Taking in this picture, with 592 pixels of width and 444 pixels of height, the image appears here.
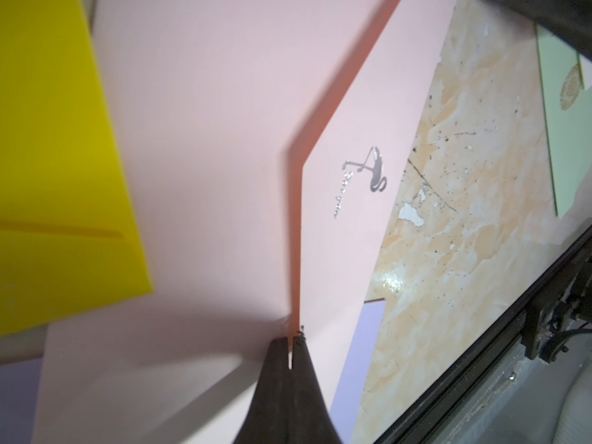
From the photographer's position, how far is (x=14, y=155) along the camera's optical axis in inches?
1.80

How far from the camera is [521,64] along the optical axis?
0.459 feet

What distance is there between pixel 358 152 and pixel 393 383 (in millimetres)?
138

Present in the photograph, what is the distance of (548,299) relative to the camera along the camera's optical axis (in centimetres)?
24.9

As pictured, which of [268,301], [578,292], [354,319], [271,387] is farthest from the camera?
[578,292]

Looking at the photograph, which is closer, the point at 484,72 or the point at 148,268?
the point at 148,268

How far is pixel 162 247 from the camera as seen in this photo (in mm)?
67

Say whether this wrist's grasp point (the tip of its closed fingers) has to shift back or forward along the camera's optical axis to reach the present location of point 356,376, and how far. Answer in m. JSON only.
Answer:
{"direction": "forward", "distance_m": 0.038}

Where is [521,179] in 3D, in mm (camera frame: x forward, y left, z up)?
(178, -154, 28)

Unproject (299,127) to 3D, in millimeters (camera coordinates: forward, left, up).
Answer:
(78, -1, 28)

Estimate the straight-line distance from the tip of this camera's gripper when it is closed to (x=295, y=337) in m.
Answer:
0.008

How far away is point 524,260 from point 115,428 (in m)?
0.29

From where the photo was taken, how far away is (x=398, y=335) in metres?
0.15

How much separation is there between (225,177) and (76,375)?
6.5cm

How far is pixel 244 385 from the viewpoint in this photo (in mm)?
97

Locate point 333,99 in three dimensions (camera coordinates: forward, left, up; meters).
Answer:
(0.082, -0.012, 0.038)

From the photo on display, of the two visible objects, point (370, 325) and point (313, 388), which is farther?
point (370, 325)

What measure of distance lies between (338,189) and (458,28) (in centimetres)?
8.7

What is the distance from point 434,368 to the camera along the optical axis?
0.18m

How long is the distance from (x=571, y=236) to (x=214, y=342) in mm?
370

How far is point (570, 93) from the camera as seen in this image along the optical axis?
0.18 meters

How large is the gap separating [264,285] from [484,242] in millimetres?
162

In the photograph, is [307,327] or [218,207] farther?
[307,327]

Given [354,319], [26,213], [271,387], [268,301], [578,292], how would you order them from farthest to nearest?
[578,292] → [354,319] → [268,301] → [271,387] → [26,213]

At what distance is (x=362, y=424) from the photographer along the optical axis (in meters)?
0.15

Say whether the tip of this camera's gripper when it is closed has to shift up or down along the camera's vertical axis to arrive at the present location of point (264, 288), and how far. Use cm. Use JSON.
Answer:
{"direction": "up", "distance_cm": 2.5}

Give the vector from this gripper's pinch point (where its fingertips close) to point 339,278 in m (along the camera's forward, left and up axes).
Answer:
(0.010, -0.023, 0.025)
